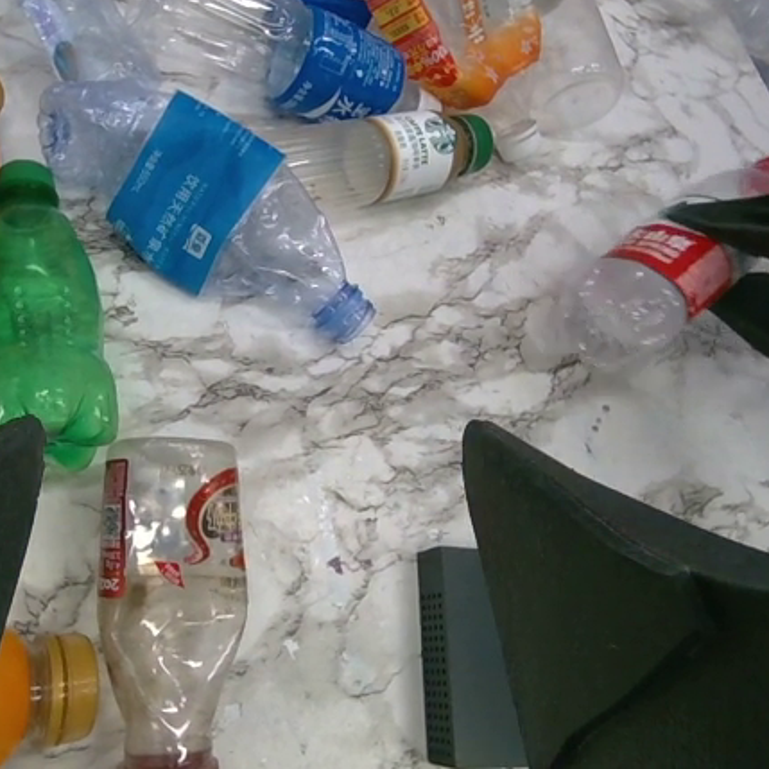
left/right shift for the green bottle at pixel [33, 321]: 10cm left
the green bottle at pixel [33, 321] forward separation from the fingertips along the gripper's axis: 12cm
